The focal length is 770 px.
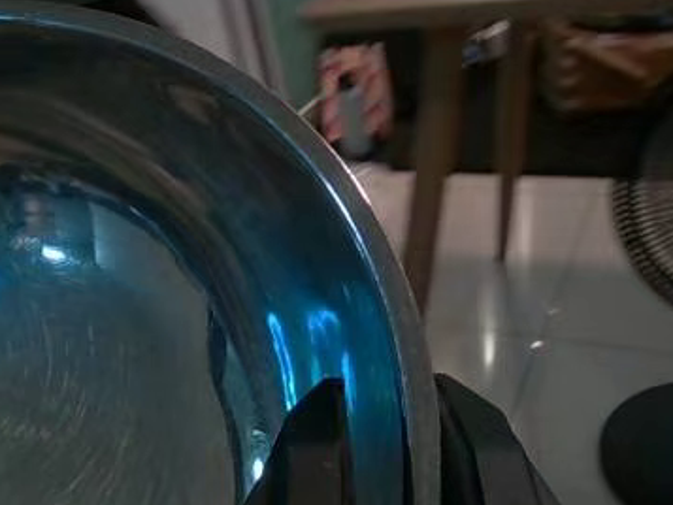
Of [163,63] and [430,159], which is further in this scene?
[430,159]

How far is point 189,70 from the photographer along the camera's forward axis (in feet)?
0.385

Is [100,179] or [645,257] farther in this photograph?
[645,257]

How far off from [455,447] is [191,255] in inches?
2.62

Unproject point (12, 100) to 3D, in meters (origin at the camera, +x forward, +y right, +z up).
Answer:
(0.134, -0.057, 0.026)

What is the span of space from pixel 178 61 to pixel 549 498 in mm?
81

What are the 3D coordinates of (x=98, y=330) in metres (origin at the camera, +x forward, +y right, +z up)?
(0.137, -0.043, -0.014)

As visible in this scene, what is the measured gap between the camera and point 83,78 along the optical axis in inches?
5.05

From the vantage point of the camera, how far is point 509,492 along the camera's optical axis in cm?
7.7

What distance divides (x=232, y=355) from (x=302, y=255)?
0.025 m

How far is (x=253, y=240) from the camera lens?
125 mm

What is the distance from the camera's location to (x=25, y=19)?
0.405 ft

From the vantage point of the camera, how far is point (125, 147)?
134 millimetres

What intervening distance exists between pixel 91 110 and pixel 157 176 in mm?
16

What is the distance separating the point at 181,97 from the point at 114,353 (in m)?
0.047

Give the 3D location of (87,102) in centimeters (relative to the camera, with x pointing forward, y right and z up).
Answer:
(13.1, -4.3, 2.5)

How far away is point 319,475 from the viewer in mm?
77

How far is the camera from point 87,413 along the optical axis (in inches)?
5.09

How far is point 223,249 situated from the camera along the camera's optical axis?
0.130 meters

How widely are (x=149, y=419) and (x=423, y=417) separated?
0.060 m
